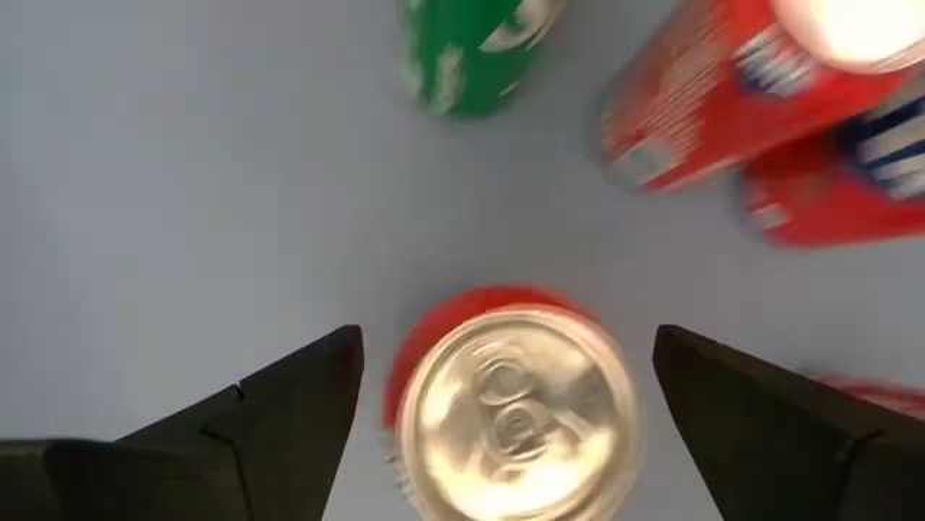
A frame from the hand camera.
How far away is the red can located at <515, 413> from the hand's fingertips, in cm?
~1.5 cm
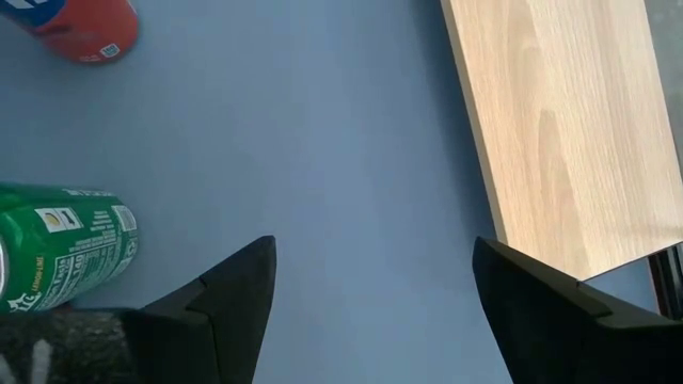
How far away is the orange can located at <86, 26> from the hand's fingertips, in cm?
~21.8 cm
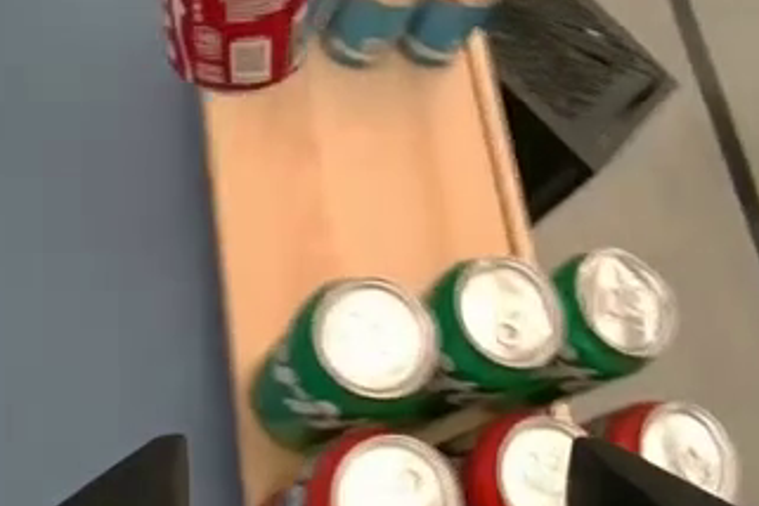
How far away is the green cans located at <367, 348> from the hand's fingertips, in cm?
~21.8 cm
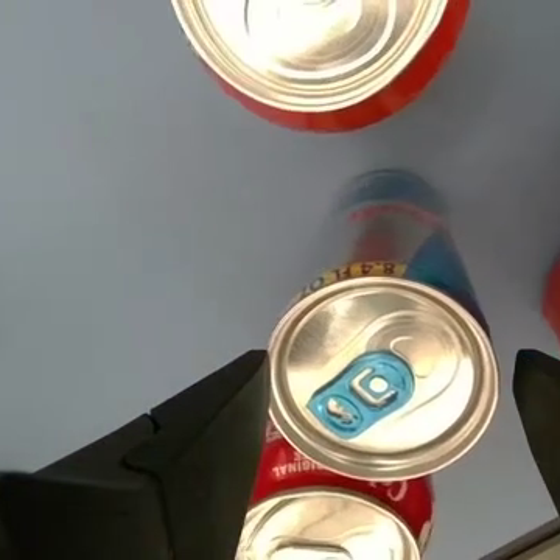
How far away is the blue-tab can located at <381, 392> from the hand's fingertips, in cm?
~0.5 cm
